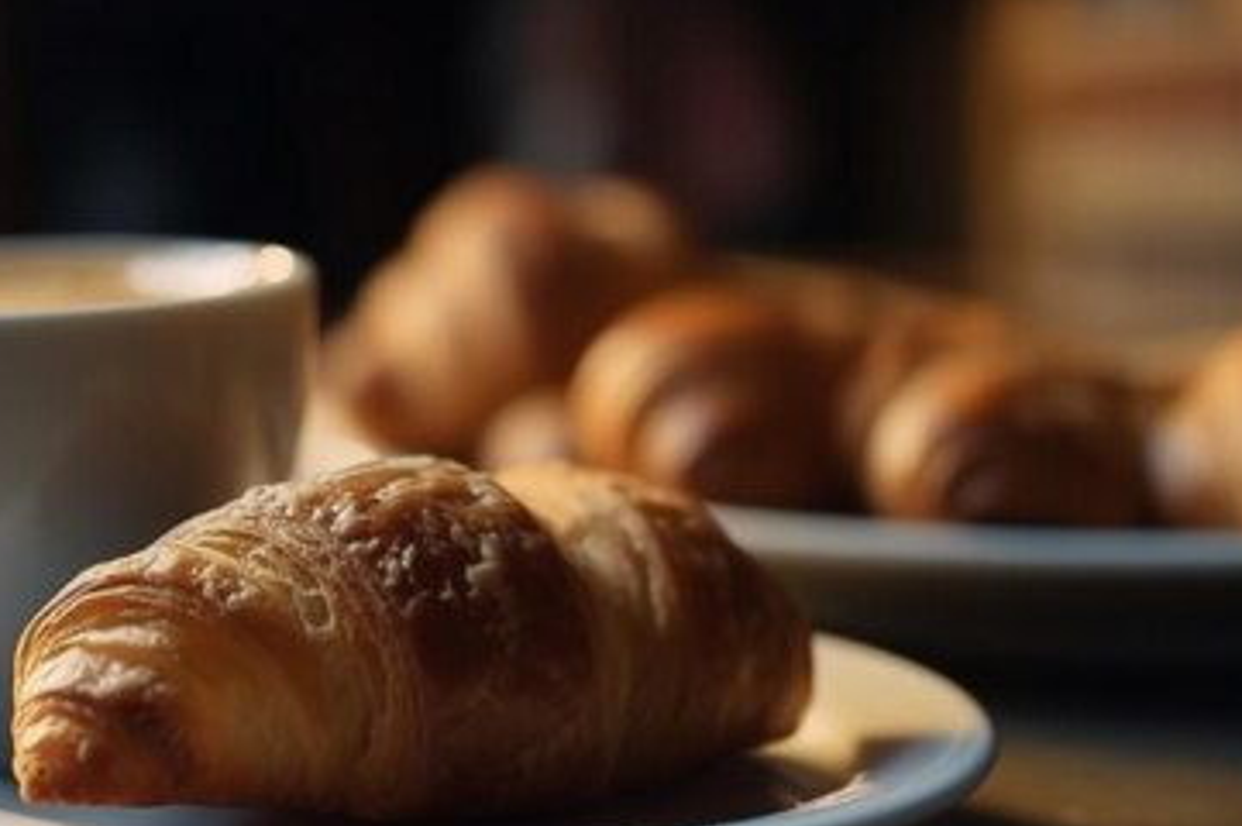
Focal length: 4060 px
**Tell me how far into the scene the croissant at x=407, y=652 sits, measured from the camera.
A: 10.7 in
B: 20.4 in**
B

